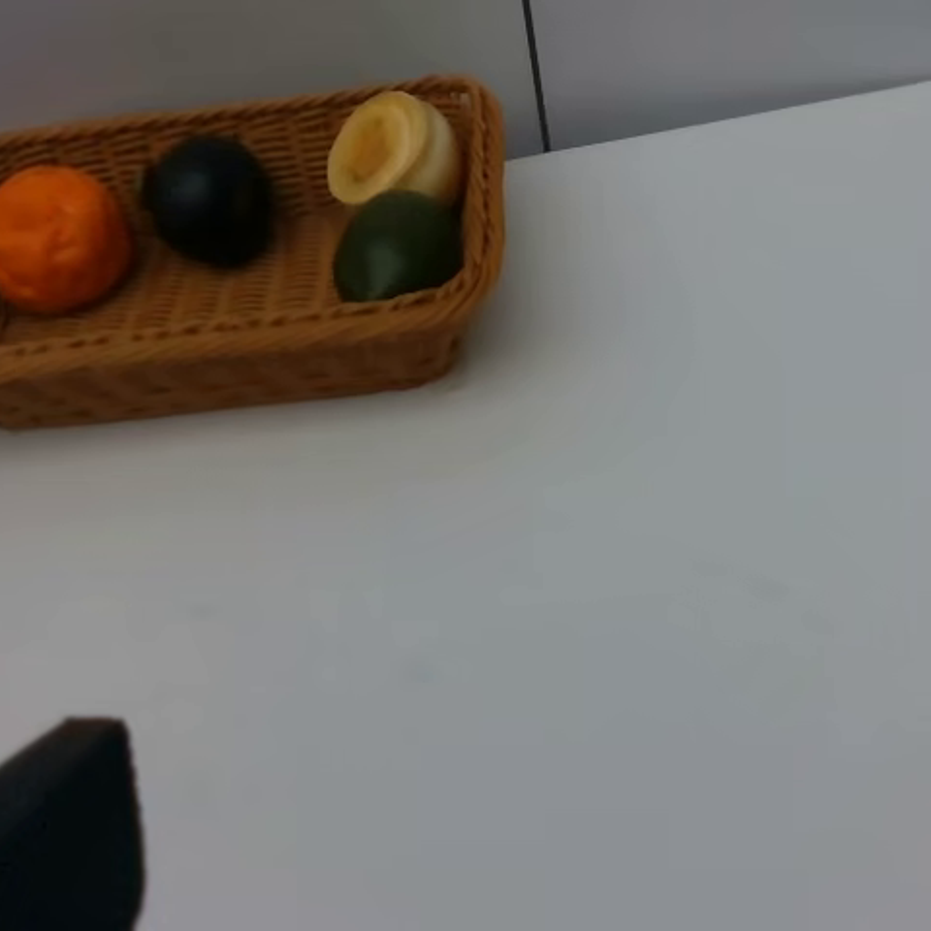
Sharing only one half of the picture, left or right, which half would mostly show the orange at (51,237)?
left
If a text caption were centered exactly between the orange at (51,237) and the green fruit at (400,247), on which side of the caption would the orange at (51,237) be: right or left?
left
